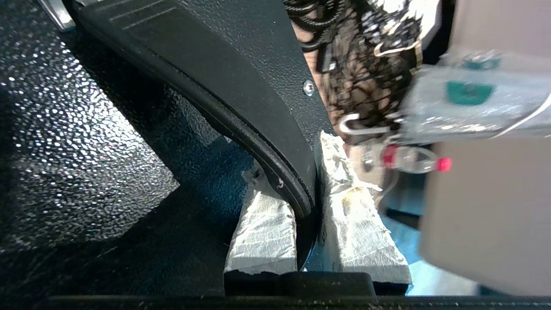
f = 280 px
Prompt: how far away is the red cap at column 444, row 165 from point column 424, row 250
Response: Looks like 25.9 centimeters.

Prompt: Where along the depth axis is point column 489, row 175, counting from the camera?
Response: Close to 66.4 centimeters.

Prompt: How far does the red cap at column 444, row 165 lie from the point of view of this shot?
Response: It's about 68.5 centimeters away.

Prompt: At what distance from the camera does point column 371, row 133 appear?
Response: Somewhere near 75.7 centimeters.

Prompt: For the log: distance between point column 371, row 133 and point column 489, row 175?
Response: Around 28.9 centimeters, point to point.

Prompt: Please tell me the depth of point column 414, row 31 as seen from the camera.
Response: Somewhere near 78.1 centimeters.

Prompt: What's the camera's distance to point column 489, row 44?
Response: Point column 489, row 44 sits about 72.0 centimeters away.

